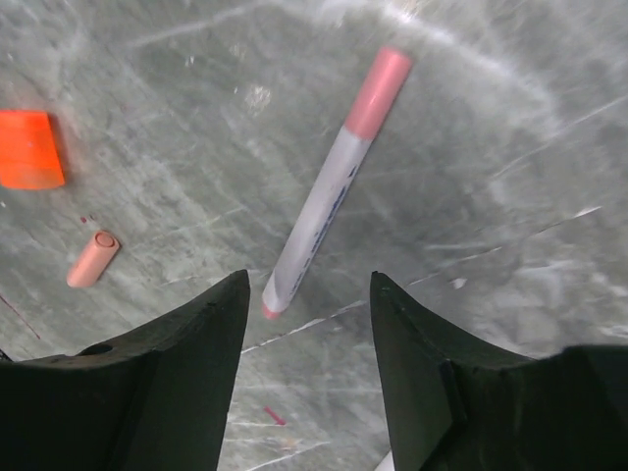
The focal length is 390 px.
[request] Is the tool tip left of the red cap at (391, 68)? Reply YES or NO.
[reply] YES
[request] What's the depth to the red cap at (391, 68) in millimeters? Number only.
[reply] 131
